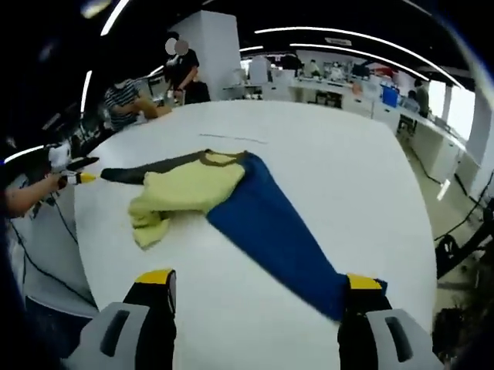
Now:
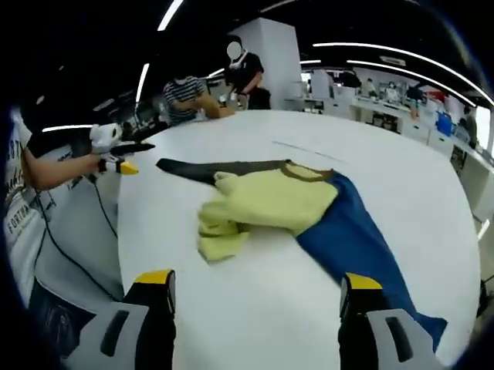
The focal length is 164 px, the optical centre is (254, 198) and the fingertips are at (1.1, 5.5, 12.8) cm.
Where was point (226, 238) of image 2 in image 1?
[152, 226]
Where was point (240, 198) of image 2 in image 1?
[155, 191]
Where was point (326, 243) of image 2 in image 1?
[232, 218]
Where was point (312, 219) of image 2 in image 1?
[215, 198]
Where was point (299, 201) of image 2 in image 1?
[208, 185]
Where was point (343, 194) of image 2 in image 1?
[252, 172]
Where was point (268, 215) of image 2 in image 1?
[179, 201]
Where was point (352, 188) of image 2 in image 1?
[261, 165]
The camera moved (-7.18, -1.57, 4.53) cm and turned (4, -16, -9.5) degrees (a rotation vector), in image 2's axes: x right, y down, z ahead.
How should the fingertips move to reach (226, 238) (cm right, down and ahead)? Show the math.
In image 1: (152, 226)
Lens distortion: too large to triangulate
Estimated depth ≈ 24.1 cm
Right of the camera ≈ -4.3 cm
Down from the camera ≈ 6.1 cm
Offset = (right, down, depth) - fingertips = (-4.3, 6.1, 24.1) - (1.1, 5.5, 12.8) = (-5.4, 0.6, 11.3) cm
Is that point where the fingertips would close? no
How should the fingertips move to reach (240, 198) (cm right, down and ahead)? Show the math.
In image 1: (155, 191)
Lens distortion: too large to triangulate
Estimated depth ≈ 23.7 cm
Right of the camera = (x - centre x) * depth / focal length = (240 - 254) * 23.7 / 164 = -2.0 cm
Down from the camera = (y - centre y) * depth / focal length = (198 - 198) * 23.7 / 164 = 0.0 cm
Offset = (right, down, depth) - fingertips = (-2.0, 0.0, 23.7) - (1.1, 5.5, 12.8) = (-3.1, -5.5, 10.9) cm
Is that point where the fingertips would close? no
